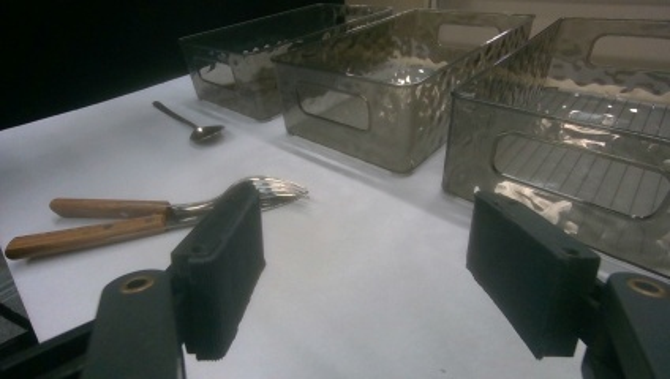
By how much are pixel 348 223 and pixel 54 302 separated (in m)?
0.188

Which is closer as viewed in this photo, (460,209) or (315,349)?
(315,349)

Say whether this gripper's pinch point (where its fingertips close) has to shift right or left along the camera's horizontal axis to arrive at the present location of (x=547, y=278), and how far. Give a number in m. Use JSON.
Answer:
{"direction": "right", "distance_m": 0.034}

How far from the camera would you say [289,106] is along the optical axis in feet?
1.095

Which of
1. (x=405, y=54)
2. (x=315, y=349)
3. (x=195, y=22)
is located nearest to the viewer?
(x=315, y=349)

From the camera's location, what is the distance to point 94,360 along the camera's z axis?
4.6 cm

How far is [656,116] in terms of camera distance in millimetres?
335

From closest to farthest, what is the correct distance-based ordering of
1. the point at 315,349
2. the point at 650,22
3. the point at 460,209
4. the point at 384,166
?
the point at 315,349
the point at 460,209
the point at 384,166
the point at 650,22

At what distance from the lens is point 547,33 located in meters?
0.337

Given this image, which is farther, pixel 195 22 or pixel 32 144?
pixel 195 22

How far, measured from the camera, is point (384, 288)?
7.72 inches

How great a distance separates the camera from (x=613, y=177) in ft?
0.837

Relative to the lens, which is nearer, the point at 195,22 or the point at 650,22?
the point at 650,22

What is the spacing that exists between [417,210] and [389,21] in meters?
0.302

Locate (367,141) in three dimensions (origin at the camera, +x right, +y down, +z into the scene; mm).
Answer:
(27, -40, 287)

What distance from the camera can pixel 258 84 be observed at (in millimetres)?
366

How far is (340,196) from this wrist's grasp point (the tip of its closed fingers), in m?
0.157

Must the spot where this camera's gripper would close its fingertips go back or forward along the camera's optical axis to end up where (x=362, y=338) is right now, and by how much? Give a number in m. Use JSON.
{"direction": "forward", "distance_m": 0.060}

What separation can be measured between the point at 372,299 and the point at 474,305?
0.179 feet

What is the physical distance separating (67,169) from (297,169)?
233 millimetres

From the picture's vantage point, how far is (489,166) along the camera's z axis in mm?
222

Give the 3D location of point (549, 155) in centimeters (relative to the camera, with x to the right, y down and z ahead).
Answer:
(17.4, -2.8, 27.7)

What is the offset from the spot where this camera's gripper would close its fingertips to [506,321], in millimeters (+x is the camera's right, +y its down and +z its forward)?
(79, 61, 62)

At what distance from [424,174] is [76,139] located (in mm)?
386

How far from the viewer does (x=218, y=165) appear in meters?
0.323

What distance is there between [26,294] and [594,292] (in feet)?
0.936

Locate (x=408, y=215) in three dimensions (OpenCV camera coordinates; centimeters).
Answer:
(5.3, 1.9, 24.5)
